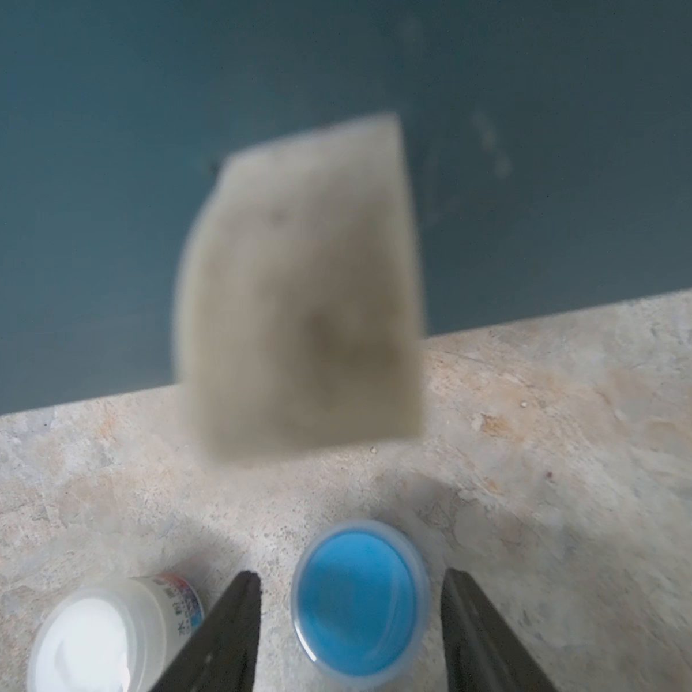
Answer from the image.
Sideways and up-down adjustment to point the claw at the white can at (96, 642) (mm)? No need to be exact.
Left by 68 millimeters and down by 19 millimeters.
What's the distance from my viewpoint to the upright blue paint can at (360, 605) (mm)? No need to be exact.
89 millimeters.
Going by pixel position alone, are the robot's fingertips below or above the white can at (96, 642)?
Above.
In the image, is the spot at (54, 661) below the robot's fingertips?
Yes.
